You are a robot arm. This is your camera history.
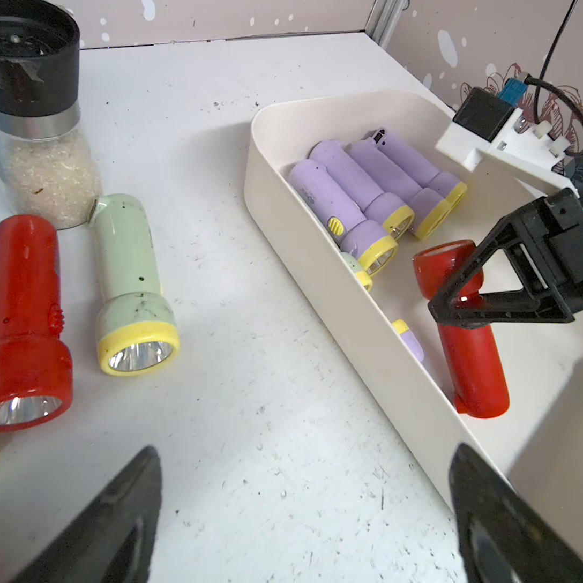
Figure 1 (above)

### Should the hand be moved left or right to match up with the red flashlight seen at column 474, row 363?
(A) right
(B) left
A

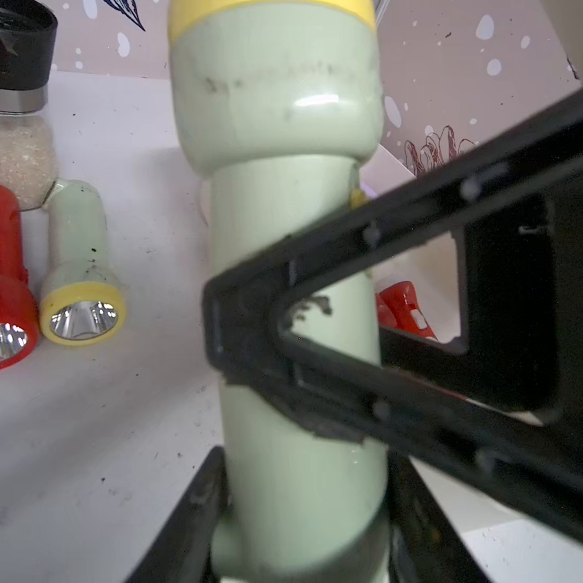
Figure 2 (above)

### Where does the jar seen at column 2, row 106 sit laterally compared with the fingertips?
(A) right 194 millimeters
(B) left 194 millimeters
B

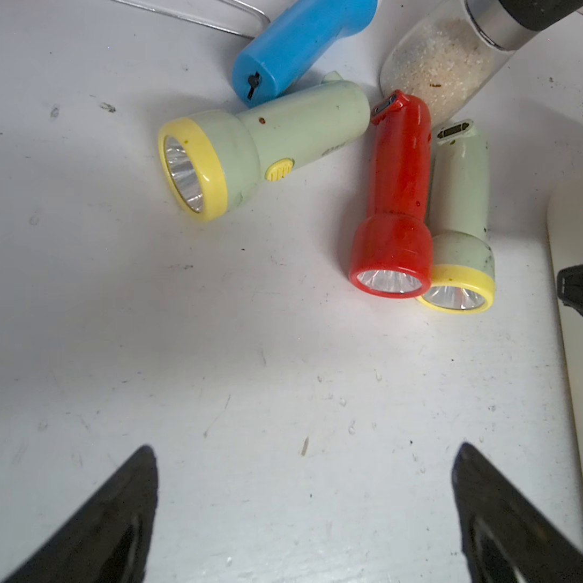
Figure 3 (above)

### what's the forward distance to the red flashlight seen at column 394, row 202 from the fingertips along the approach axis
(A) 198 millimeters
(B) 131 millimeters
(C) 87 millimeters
B

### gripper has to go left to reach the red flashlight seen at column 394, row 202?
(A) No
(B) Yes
A

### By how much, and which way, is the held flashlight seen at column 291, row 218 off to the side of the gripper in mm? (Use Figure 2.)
Left 2 millimeters.

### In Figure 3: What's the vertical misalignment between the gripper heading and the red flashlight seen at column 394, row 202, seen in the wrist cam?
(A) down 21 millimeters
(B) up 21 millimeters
B

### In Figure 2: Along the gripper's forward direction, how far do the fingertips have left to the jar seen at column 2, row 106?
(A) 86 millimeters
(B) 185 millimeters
B

